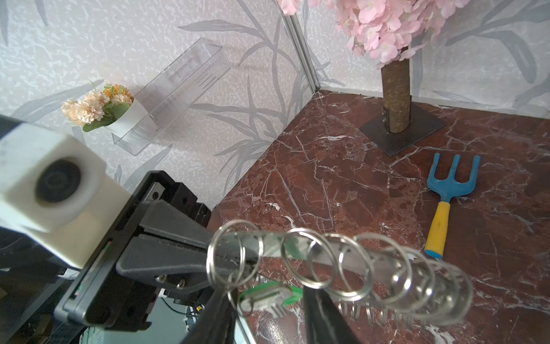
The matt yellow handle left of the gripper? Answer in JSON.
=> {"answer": false}
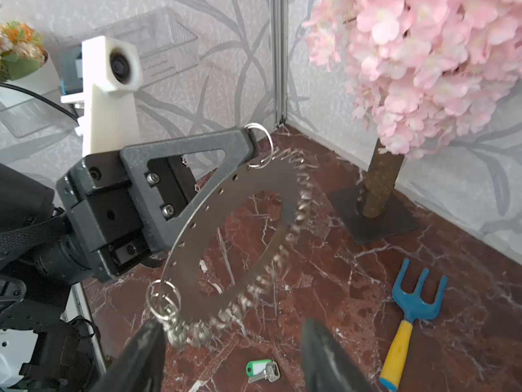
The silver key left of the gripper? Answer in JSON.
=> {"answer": false}
